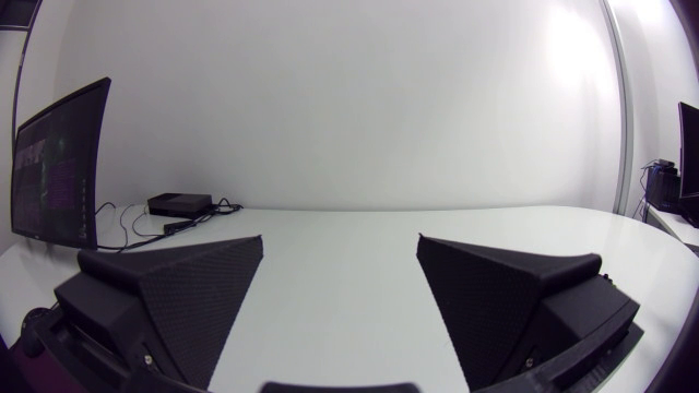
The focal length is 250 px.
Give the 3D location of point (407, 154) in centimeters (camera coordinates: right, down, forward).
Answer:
(22.3, -7.4, 76.5)

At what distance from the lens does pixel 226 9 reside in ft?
2.29

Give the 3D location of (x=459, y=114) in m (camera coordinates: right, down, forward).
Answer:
(0.395, -0.207, 0.722)

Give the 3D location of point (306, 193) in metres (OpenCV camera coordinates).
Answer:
(-0.105, 0.053, 0.820)

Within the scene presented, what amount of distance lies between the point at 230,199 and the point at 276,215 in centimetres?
21.5

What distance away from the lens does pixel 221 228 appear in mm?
643

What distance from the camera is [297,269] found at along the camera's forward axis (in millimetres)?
452

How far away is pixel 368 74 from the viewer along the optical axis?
722mm

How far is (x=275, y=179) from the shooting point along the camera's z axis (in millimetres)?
818

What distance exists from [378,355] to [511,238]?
1.604 ft

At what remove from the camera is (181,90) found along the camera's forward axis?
0.78 metres

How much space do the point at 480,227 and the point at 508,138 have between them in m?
0.37

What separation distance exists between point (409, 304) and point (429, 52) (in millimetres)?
716

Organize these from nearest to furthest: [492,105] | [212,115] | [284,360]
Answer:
[284,360], [492,105], [212,115]

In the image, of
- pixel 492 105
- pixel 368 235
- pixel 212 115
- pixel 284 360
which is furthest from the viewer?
pixel 212 115

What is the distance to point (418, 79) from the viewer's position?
711 mm

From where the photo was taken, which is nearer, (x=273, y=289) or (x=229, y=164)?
(x=273, y=289)

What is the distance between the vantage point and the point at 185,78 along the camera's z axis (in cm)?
76.4

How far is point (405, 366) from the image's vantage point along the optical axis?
0.22 meters

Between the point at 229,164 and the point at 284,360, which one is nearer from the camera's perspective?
the point at 284,360

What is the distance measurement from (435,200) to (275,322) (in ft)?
2.15

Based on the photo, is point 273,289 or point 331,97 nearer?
point 273,289

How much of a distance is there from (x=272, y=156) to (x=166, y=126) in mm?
490
